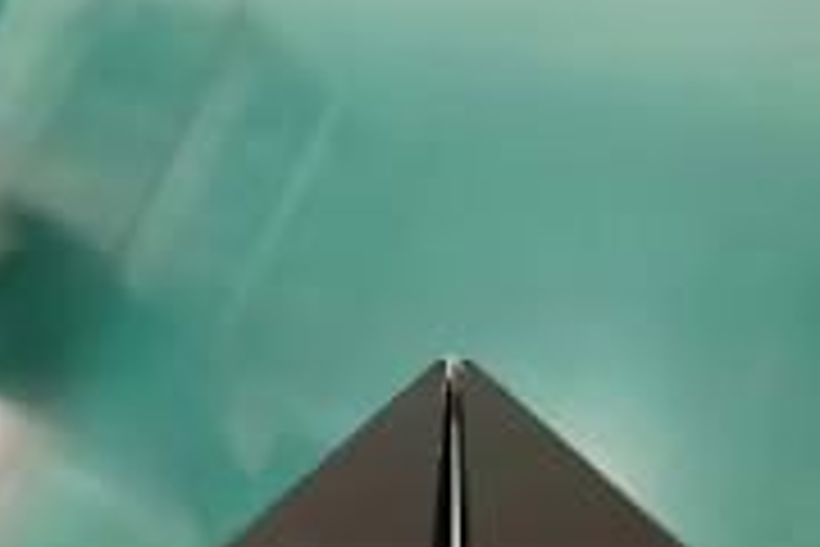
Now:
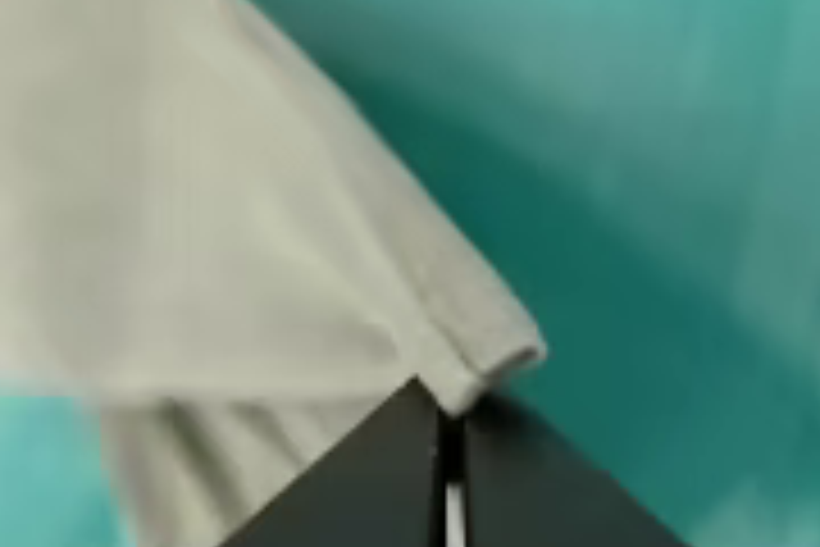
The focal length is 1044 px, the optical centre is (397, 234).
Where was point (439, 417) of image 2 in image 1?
on the gripper
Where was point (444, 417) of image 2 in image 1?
on the gripper
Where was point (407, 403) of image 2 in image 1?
on the gripper
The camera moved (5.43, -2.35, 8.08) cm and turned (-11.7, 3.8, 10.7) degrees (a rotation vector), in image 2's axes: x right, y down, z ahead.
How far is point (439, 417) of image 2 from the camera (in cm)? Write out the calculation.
Match in image 1: it moves with the camera, so can't triangulate
Estimated depth ≈ 14.5 cm
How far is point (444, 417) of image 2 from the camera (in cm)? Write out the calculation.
Match in image 1: it moves with the camera, so can't triangulate
Estimated depth ≈ 14.6 cm
